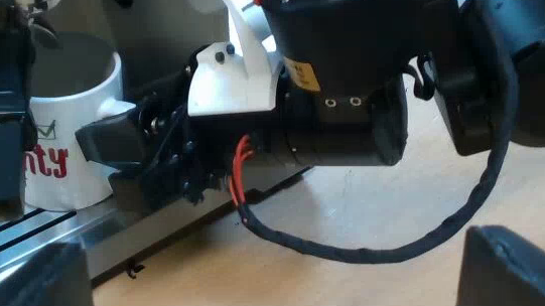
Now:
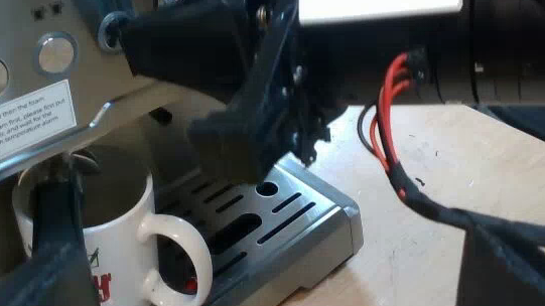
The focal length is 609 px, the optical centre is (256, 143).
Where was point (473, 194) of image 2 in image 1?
[435, 128]
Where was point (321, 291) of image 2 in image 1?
[275, 198]
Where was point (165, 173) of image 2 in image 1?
[134, 74]
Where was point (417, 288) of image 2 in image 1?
[367, 202]
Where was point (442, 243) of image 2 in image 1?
[398, 166]
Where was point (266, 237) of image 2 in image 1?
hidden
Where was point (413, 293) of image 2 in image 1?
[362, 206]
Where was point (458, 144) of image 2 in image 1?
hidden
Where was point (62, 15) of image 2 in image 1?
out of view
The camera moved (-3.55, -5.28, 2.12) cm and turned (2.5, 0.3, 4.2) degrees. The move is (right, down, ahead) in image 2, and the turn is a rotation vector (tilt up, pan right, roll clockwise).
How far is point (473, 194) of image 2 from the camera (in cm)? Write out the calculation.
Match in image 1: (435, 128)
Lens distortion: small
Corrected for the turn = (435, 128) rotated by (-2.5, -0.3, -4.2) degrees = (431, 142)
Disparity in y = 142 - 194 = -52 px
Pixels from centre = 142 - 143 = -1 px
Depth = (focal length × move down - pixels from centre × move ahead) / disparity = (609 × (-5.28) - (-1) × 2.12) / (-52) = (-3215.52 - (-2.12)) / (-52) = -3213.4 / (-52) = 61.8 cm
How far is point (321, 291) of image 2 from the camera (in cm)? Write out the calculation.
Match in image 1: (275, 198)
Lens distortion: small
Corrected for the turn = (275, 198) rotated by (-2.5, -0.3, -4.2) degrees = (277, 223)
Disparity in y = 223 - 291 = -68 px
Pixels from centre = 223 - 143 = 80 px
Depth = (focal length × move down - pixels from centre × move ahead) / disparity = (609 × (-5.28) - 80 × 2.12) / (-68) = (-3215.52 - 169.6) / (-68) = -3385.12 / (-68) = 49.8 cm
